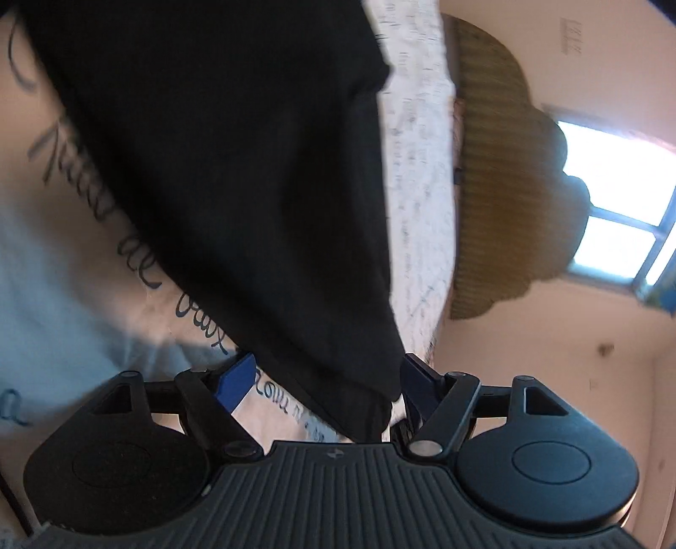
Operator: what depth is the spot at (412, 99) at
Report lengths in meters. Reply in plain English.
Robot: Looks like 0.33 m.
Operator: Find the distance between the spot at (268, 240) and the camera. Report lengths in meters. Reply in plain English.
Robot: Approximately 0.13 m.
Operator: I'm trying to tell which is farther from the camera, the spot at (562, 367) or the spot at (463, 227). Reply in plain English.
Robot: The spot at (562, 367) is the more distant one.
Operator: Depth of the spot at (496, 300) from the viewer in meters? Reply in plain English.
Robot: About 2.10 m.
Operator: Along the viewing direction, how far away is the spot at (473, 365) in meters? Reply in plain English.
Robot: It's about 2.29 m away.
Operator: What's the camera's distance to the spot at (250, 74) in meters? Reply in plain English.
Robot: It's roughly 0.09 m from the lens.
